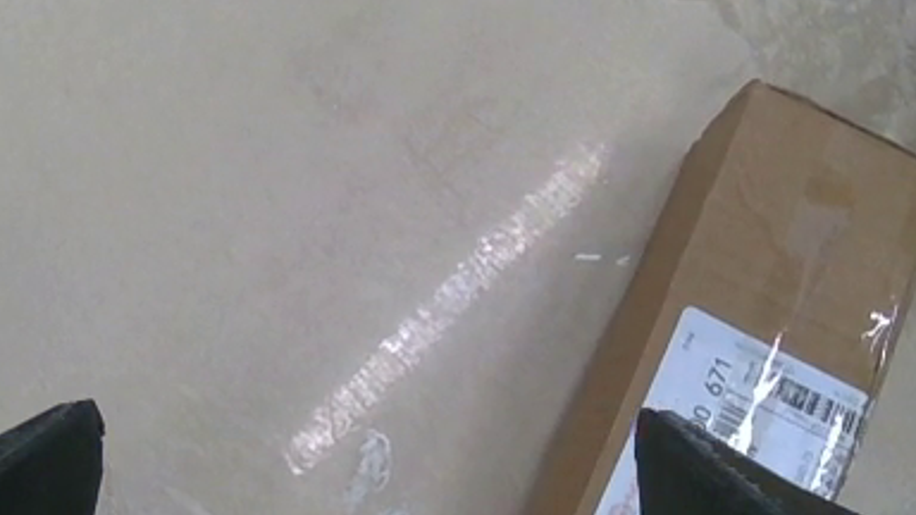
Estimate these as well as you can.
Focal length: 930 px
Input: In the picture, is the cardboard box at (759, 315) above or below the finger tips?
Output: In the picture, the cardboard box at (759, 315) is above the finger tips.
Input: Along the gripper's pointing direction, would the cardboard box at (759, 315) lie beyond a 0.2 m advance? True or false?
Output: false
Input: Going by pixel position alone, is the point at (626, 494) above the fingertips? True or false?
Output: False.
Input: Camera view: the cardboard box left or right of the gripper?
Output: Right, judging by the image.
